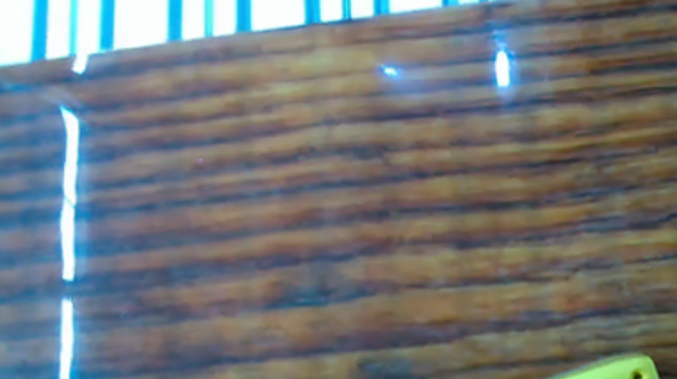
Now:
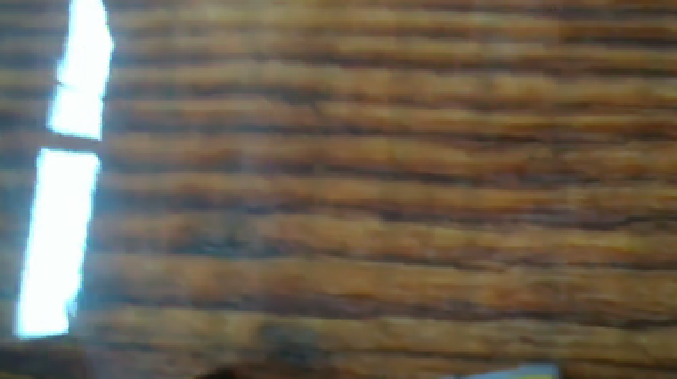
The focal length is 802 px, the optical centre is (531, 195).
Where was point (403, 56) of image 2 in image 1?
[454, 105]
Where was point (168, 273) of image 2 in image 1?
[263, 327]
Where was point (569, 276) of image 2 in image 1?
[628, 272]
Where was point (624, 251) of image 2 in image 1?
[672, 243]
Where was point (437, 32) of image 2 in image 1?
[480, 82]
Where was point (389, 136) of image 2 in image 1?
[451, 175]
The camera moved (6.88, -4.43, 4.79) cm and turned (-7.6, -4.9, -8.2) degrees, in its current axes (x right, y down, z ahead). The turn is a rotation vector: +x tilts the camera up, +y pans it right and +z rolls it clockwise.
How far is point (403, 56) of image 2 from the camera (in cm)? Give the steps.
Match in image 1: (454, 105)
Lens distortion: small
With the camera's turn undone = (454, 105) rotated by (7.6, 4.9, 8.2) degrees = (543, -10)
Disparity in x = 543 - 403 = 140 px
Pixels from centre = 543 - 531 = 12 px
Depth = (focal length * move right - pixels from centre * move ahead) / disparity = (802 * 6.88 - 12 * 4.79) / 140 = (5517.76 - 57.48) / 140 = 5460.28 / 140 = 39.0 cm
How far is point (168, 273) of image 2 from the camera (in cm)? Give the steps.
Match in image 1: (263, 327)
Lens distortion: small
With the camera's turn undone = (263, 327) rotated by (7.6, 4.9, 8.2) degrees = (331, 185)
Disparity in x = 331 - 168 = 163 px
Pixels from centre = 331 - 531 = -200 px
Depth = (focal length * move right - pixels from centre * move ahead) / disparity = (802 * 6.88 - (-200) * 4.79) / 163 = (5517.76 - (-958)) / 163 = 6475.76 / 163 = 39.7 cm
